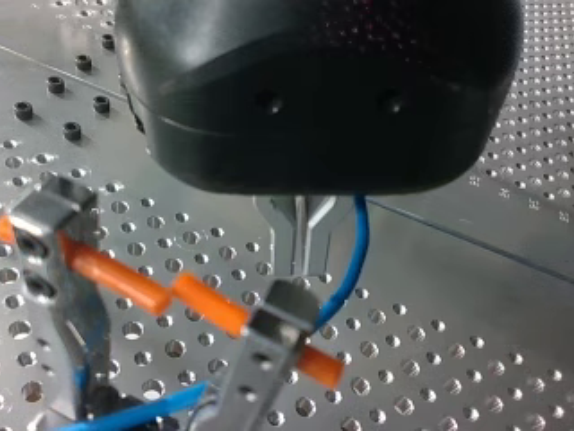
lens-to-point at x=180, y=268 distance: 265 millimeters
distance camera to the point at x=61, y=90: 324 millimeters
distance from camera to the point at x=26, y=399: 202 millimeters
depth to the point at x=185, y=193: 295 millimeters
